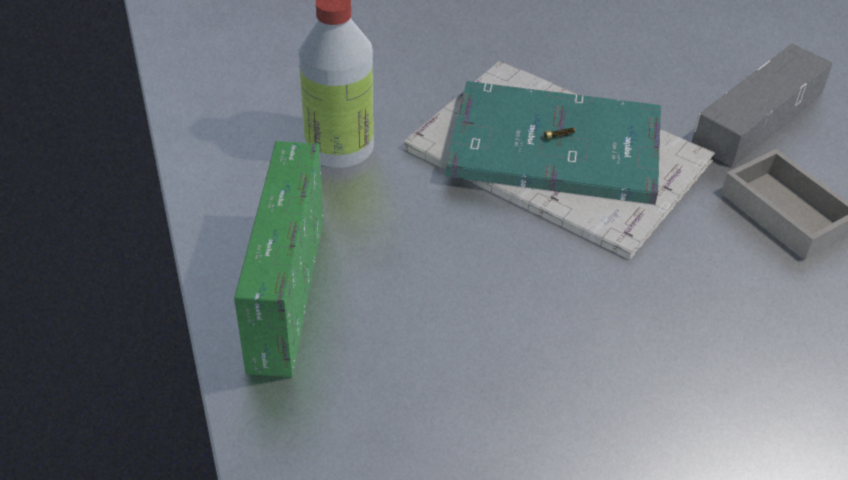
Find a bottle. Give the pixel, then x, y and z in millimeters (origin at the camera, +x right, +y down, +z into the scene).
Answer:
[337,86], at (-75, -133, 930)

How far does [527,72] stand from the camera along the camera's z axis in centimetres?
109.2

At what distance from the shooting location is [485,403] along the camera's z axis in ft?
2.647

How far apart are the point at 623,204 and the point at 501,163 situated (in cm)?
11.4

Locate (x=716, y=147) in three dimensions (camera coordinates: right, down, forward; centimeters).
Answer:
(27.4, -8.7, 100.8)

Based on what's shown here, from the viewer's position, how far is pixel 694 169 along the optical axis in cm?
99.0

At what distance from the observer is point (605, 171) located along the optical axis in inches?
37.97

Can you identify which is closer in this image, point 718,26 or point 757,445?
point 757,445

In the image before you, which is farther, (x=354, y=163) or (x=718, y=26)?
(x=718, y=26)

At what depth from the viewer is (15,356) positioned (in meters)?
1.805

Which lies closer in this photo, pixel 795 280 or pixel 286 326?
pixel 286 326

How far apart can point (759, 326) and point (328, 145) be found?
15.92 inches

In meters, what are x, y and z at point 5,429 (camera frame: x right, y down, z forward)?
(-0.660, 0.299, 1.700)

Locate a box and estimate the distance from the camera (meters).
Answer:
(280, 260), 0.787 meters

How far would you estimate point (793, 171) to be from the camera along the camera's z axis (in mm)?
975

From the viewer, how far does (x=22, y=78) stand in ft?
7.728

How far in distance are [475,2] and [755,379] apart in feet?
1.843

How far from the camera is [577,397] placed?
0.813 m

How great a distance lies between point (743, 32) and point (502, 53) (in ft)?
0.883
